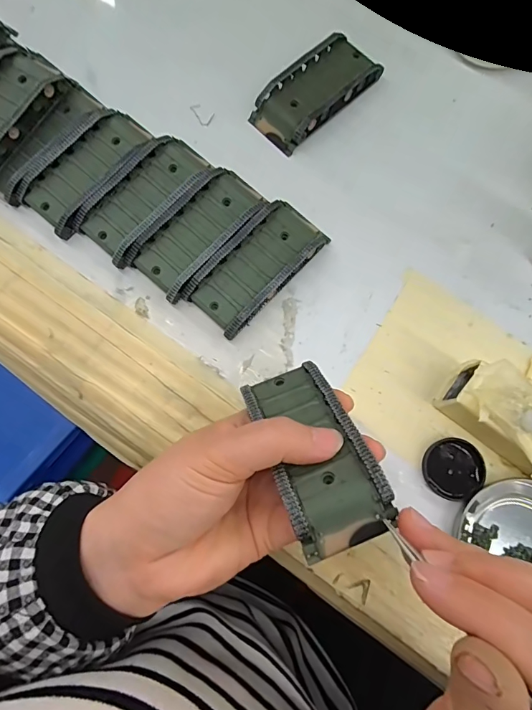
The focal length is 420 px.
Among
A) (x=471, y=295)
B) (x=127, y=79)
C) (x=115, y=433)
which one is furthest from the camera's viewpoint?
(x=127, y=79)

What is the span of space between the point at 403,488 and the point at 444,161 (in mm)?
235

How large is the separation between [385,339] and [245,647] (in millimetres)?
221

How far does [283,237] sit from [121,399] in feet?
0.476

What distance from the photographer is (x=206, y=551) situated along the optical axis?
0.189 m

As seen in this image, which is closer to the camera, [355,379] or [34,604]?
[34,604]

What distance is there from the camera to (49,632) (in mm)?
184

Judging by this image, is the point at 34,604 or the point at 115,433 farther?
the point at 115,433

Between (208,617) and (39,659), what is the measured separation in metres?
0.120

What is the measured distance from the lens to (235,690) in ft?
0.734

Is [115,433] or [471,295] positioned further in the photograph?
[471,295]

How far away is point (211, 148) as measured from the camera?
11.99 inches

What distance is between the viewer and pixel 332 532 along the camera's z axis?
172mm

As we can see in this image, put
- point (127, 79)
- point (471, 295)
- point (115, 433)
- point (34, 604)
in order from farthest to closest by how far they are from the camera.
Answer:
point (127, 79) > point (471, 295) > point (115, 433) > point (34, 604)

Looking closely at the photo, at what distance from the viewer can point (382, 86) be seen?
31.7cm

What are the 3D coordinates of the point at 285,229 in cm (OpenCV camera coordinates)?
(1.3, -8.2, 27.6)

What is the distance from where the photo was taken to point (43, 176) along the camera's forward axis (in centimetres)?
28.2

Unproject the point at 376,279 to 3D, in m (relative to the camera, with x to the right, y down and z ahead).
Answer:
(0.075, -0.051, 0.284)

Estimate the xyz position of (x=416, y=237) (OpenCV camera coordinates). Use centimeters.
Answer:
(10.5, -8.1, 29.1)

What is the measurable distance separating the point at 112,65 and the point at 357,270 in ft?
0.812

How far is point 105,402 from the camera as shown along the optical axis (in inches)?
10.11

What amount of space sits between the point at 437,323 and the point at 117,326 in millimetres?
208

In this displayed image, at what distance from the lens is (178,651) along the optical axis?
0.226 metres
